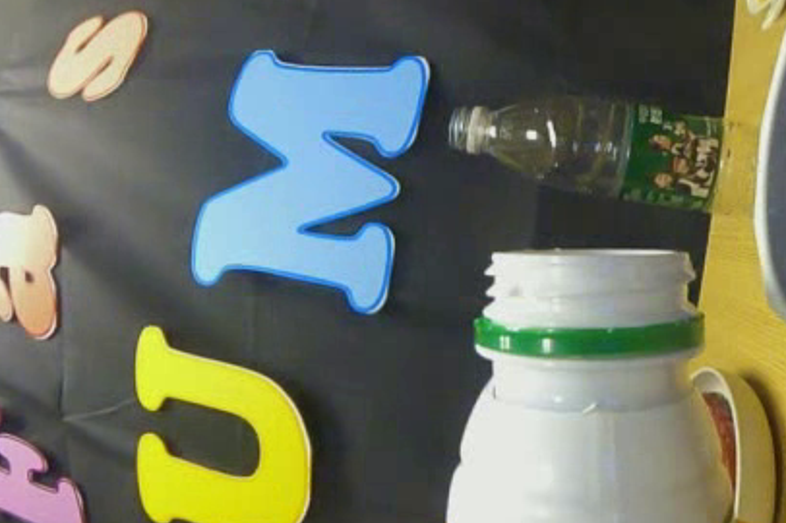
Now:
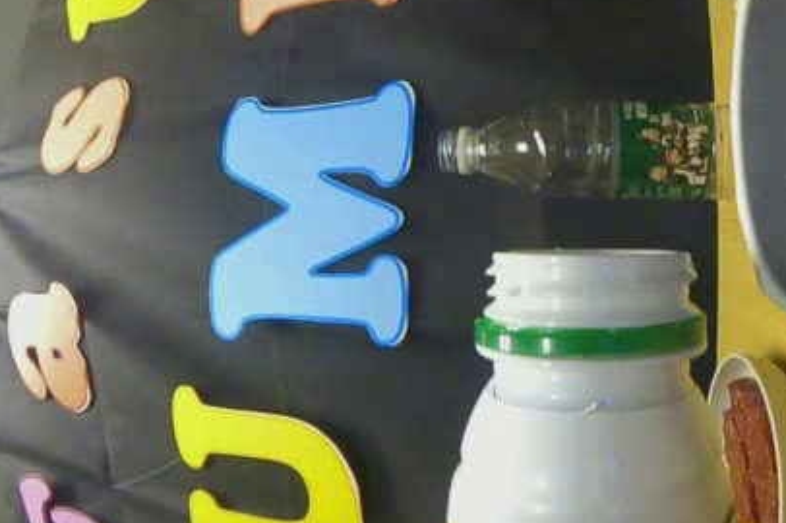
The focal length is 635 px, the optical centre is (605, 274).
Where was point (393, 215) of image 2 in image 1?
[390, 185]
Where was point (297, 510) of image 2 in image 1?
[246, 465]
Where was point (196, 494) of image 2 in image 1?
[146, 438]
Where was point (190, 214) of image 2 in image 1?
[188, 156]
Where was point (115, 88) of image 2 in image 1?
[133, 22]
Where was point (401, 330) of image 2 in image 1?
[380, 299]
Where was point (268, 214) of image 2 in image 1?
[265, 166]
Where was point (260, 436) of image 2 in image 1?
[221, 387]
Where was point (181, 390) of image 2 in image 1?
[148, 330]
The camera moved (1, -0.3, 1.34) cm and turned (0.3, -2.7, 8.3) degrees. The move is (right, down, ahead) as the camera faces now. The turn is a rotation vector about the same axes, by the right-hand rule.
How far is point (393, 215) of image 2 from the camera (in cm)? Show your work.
Match in image 1: (390, 185)
Lens distortion: too large to triangulate
Depth by eye ≈ 70.4 cm
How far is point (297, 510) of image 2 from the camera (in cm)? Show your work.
Match in image 1: (246, 465)
Lens distortion: too large to triangulate
Depth by eye ≈ 70.1 cm
